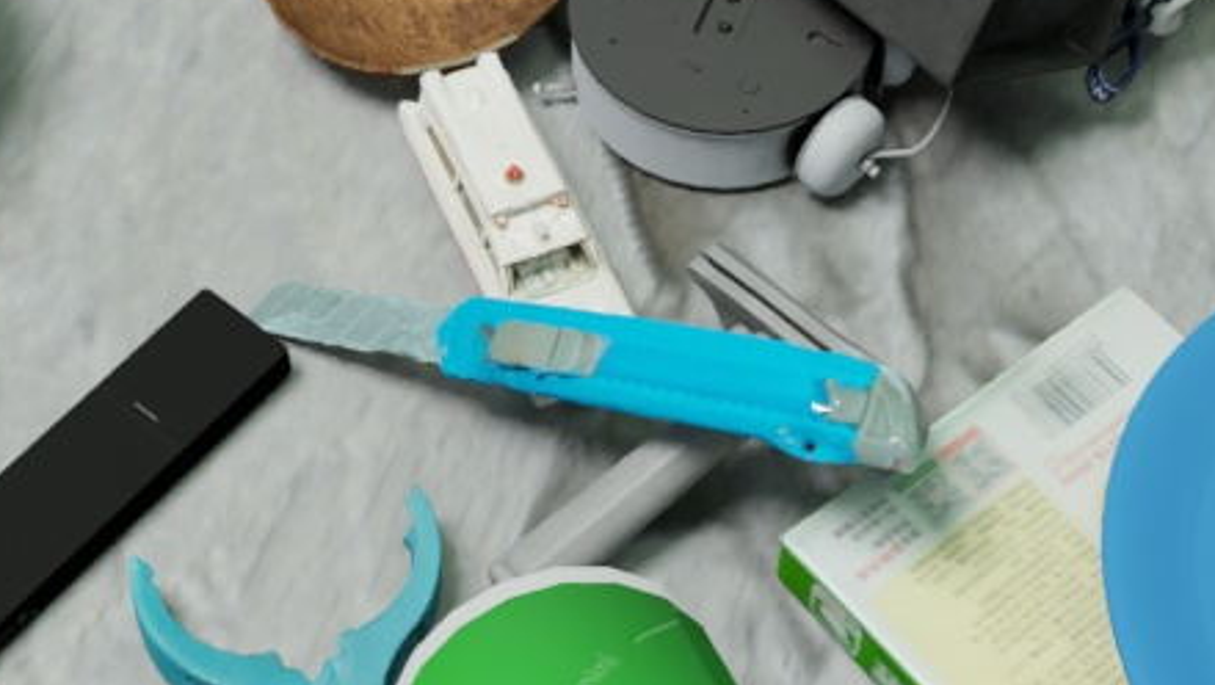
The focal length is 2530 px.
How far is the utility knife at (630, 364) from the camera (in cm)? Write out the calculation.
Opposite edges: (265, 296), (922, 428)
Physical size parallel to the image plane ≈ 18.1 cm
Size in pixels = sqrt((922 - 265)^2 + (428 - 296)^2) = 670 px
Distance from the camera = focal length * physical size / size in pixels = 2530 * 18.1 / 670 = 68.3 cm
